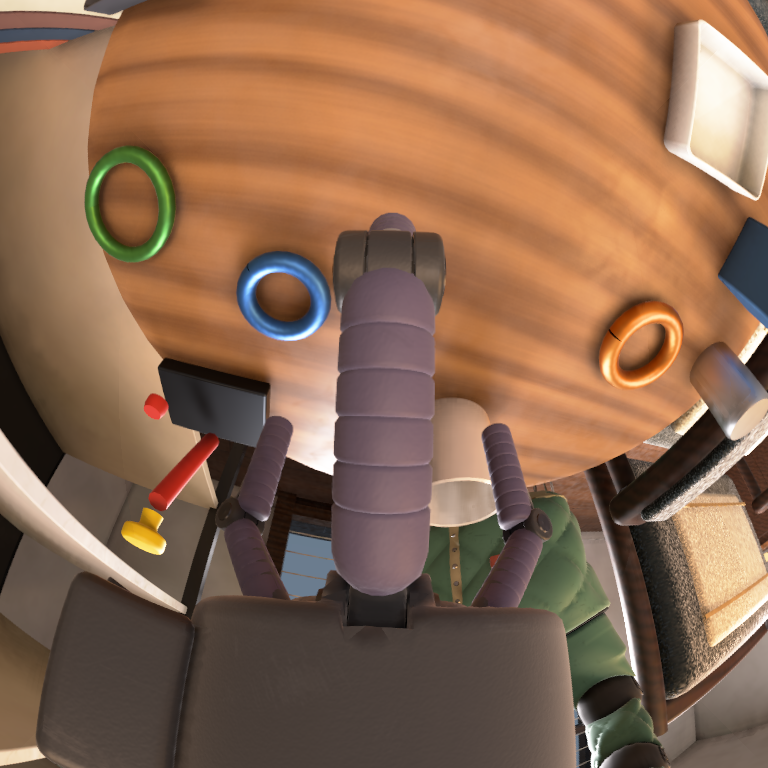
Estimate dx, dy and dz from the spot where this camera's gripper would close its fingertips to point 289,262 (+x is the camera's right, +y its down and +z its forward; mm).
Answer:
(-67, -81, 82)

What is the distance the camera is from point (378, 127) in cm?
16.5

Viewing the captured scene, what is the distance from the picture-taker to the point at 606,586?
2.179 metres

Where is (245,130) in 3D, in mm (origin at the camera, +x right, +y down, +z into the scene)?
(-90, -165, 163)

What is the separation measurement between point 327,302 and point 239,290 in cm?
6.8

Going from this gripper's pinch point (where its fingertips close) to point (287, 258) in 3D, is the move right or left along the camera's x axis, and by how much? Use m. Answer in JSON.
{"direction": "left", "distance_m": 0.068}

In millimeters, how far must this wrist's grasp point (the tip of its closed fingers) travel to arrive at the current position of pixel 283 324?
153

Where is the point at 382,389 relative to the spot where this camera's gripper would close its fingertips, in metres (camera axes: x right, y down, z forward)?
(-0.002, 0.003, -0.092)

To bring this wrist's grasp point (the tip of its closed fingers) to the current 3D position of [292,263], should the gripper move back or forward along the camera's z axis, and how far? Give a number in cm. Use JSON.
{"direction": "forward", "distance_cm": 8.3}

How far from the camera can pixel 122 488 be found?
1.706 metres

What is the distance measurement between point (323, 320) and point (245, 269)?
0.070m

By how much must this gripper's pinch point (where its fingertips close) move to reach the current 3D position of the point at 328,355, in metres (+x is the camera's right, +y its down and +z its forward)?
(-0.050, -0.023, 0.154)

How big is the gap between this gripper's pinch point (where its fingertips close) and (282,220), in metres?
0.153

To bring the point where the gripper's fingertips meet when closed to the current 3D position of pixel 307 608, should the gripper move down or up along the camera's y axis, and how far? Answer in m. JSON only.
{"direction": "down", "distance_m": 0.031}

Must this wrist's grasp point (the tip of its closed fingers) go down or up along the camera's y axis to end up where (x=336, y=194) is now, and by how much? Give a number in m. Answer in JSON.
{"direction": "up", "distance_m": 0.122}

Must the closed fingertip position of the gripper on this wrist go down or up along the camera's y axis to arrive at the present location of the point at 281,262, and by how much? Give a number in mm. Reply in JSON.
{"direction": "up", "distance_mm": 81}

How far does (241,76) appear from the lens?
0.137 meters

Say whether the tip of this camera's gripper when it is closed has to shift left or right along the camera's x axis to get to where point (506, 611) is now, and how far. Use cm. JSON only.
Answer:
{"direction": "right", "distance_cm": 1.6}

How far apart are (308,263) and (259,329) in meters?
0.069

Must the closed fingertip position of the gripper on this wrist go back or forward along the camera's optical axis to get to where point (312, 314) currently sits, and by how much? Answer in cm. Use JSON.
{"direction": "forward", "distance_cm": 11.0}
